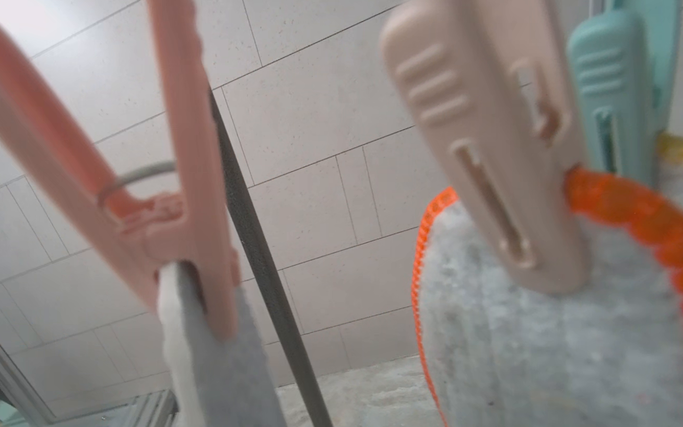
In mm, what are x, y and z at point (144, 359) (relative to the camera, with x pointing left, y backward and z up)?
(380, -590, -263)

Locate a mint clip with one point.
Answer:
[623, 74]

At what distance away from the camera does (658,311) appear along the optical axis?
0.08m

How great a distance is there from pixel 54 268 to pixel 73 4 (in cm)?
38.7

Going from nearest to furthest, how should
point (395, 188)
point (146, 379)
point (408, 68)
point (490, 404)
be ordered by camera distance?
point (408, 68) < point (490, 404) < point (395, 188) < point (146, 379)

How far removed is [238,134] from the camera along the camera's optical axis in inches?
20.09

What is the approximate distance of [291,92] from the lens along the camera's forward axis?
1.649ft

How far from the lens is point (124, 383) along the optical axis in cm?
60.0

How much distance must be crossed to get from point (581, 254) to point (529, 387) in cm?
3.3

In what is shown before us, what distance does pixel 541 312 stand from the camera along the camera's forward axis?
0.09 meters

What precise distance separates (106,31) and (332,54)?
0.997 ft

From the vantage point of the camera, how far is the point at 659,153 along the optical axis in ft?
0.40

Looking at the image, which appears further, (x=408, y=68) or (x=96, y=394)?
(x=96, y=394)

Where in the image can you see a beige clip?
(498, 129)

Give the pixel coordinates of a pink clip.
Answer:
[157,211]

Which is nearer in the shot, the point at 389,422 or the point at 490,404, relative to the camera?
the point at 490,404

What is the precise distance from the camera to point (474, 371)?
0.334 feet

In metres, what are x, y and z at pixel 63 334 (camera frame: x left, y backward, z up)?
(0.536, -0.560, -0.214)

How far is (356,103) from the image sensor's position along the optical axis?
0.51 meters

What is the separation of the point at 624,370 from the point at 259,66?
49.2 cm

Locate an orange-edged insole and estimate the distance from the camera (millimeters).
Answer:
(564, 374), 89 millimeters
